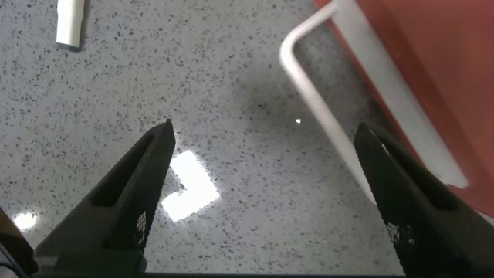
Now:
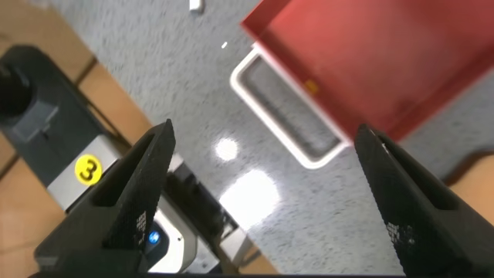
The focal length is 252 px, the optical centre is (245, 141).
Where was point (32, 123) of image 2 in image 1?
out of view
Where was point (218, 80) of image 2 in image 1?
[94, 152]
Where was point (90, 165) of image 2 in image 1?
out of view
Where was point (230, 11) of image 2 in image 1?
[121, 59]
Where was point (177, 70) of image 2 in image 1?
[33, 123]
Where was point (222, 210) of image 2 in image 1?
out of view
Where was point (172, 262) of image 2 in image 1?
out of view
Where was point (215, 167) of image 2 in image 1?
hidden
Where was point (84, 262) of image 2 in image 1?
on the gripper
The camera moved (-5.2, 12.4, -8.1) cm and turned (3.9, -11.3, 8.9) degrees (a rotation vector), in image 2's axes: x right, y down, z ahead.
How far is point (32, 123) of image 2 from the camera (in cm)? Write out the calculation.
Match in image 1: out of view, so can't triangulate
Depth ≈ 41.8 cm
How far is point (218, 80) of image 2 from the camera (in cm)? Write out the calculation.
Match in image 1: (94, 152)
Lens distortion: small
Corrected for the turn = (94, 152) rotated by (-3.9, 11.3, -8.9) degrees = (158, 185)
Disparity in y = 185 − 80 = 105 px
Pixels from centre = 185 − 141 = 44 px
Depth = (focal length × move down − pixels from centre × move ahead) / disparity = (252 × 12.4 − 44 × (-8.1)) / 105 = (3124.8 − (-356.4)) / 105 = 3481.2 / 105 = 33.2 cm
